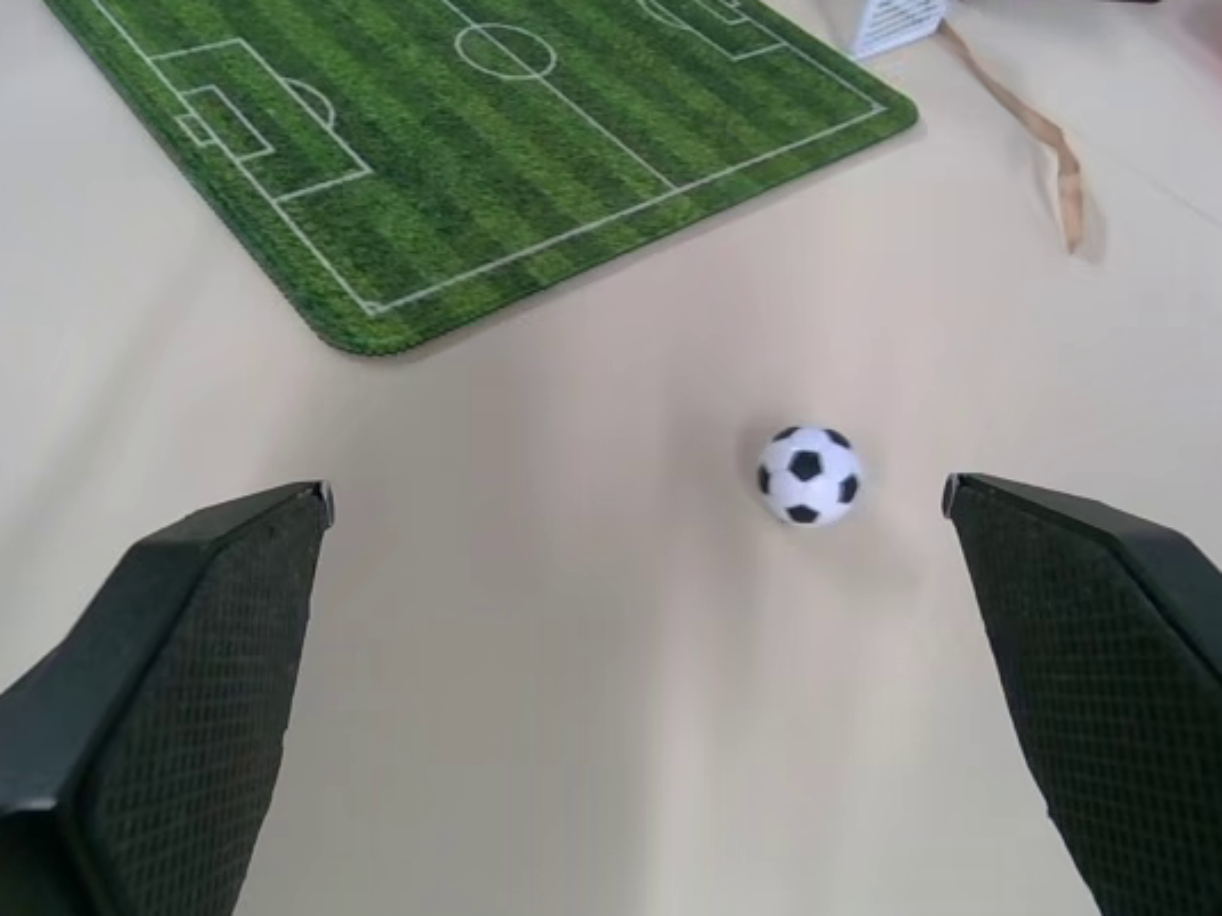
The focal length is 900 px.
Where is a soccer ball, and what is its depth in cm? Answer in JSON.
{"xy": [807, 464], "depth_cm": 18.5}
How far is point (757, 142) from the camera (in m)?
0.290
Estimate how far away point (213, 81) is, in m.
0.265
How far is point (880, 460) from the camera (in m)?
0.215
